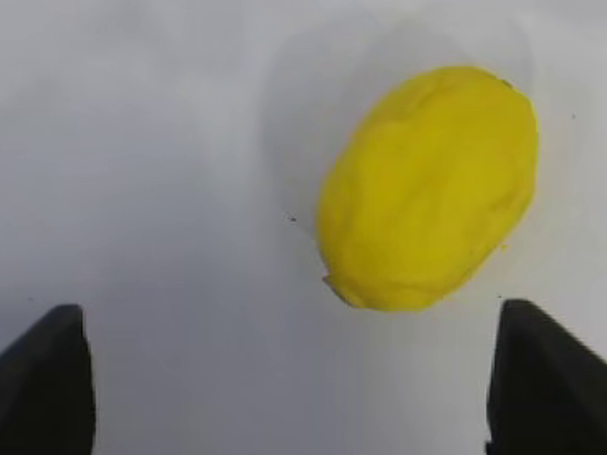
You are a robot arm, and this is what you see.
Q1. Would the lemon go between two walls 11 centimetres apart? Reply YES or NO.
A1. YES

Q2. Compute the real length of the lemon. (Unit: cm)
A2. 6.9

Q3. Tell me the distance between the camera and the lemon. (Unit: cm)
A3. 19.6

